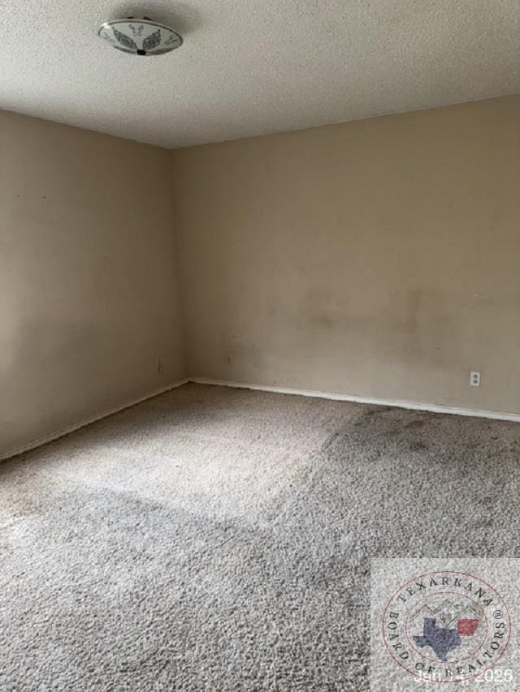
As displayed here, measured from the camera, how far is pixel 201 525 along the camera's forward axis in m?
2.32

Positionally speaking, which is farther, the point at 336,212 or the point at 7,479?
the point at 336,212

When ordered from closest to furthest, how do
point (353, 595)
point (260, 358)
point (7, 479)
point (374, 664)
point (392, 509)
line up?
point (374, 664) < point (353, 595) < point (392, 509) < point (7, 479) < point (260, 358)

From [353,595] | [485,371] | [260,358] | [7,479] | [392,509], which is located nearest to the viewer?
[353,595]

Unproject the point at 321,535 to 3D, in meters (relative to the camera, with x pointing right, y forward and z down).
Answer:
(0.28, 2.19, 0.87)

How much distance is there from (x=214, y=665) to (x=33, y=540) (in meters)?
1.16

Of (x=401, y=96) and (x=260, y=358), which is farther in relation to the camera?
(x=260, y=358)

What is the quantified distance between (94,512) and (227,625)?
108 cm

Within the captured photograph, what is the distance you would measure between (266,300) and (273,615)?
2.93 metres

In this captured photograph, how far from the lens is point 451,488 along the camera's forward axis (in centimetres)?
253

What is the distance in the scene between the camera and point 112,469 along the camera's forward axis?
296 cm

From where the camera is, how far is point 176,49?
2.23m

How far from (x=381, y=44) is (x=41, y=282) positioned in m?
2.58

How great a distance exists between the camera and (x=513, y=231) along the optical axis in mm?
3285

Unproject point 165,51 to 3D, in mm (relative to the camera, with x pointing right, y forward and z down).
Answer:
(-430, 2164, -1340)

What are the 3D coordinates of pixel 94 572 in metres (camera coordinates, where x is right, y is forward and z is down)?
(-0.70, 2.01, 0.96)

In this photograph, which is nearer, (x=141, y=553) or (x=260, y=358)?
(x=141, y=553)

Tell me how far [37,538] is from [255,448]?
140 cm

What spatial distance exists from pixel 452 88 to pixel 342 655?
3113 mm

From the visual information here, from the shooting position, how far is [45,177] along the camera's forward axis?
3330 millimetres

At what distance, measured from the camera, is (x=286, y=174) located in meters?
3.99

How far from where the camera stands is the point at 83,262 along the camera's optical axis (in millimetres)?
3668

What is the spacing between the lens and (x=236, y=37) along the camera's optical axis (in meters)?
2.13
